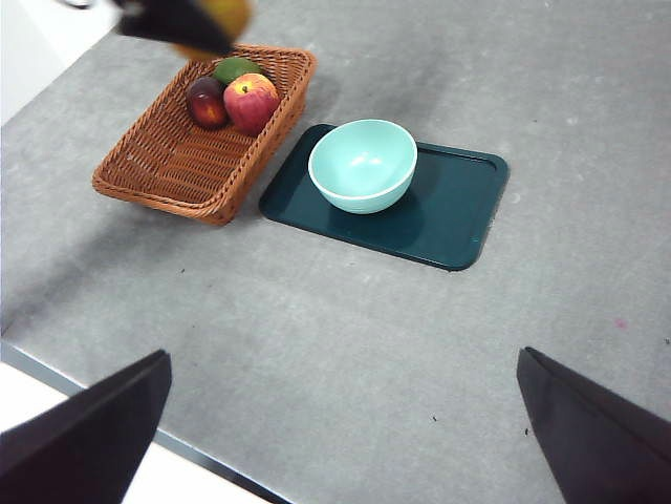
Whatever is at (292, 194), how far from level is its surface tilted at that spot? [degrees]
0

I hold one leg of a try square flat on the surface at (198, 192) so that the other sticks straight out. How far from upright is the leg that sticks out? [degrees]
0

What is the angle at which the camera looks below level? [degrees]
54

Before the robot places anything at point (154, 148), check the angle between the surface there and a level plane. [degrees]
75

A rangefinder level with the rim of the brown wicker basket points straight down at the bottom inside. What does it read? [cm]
5.7

